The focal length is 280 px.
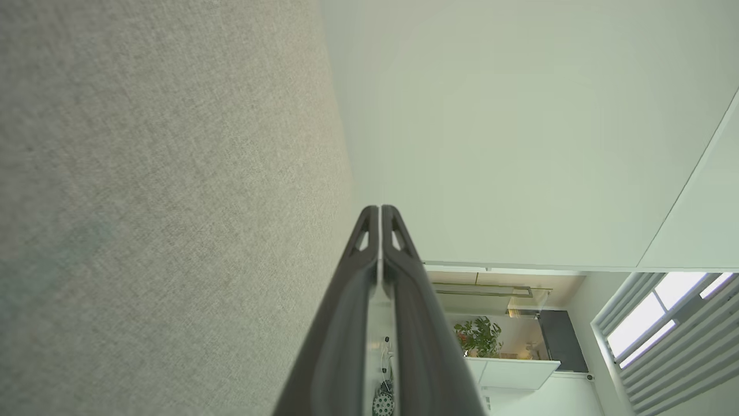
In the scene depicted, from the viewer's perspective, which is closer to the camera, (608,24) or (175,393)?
(175,393)

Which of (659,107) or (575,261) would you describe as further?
(575,261)

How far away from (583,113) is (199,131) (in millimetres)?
731

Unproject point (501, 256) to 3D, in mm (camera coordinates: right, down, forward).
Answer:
(431, 187, 917)

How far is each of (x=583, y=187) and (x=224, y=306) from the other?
0.83 meters

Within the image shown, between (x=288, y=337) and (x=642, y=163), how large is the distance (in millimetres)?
832

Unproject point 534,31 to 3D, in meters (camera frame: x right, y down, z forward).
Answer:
(0.316, -0.322, 0.525)

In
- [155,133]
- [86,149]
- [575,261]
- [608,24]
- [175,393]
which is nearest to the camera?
[86,149]

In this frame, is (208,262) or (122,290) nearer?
(122,290)

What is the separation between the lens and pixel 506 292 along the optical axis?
11.820 ft

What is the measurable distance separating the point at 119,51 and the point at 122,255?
8.2cm

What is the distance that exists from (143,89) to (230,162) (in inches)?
2.29

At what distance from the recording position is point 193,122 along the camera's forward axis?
139 mm

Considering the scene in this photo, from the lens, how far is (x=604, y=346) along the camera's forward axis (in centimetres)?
294.7

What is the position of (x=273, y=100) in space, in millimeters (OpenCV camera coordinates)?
(-70, -73, 206)

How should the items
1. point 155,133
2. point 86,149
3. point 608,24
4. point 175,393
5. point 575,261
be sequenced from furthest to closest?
point 575,261, point 608,24, point 175,393, point 155,133, point 86,149

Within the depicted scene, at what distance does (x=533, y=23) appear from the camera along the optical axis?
0.52 metres

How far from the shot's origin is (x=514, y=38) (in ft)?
1.76

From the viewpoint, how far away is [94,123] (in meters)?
0.10

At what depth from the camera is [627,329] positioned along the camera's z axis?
2.72m

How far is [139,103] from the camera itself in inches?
4.48

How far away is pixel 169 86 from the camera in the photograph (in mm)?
126

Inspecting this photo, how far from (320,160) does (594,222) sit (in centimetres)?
81.5
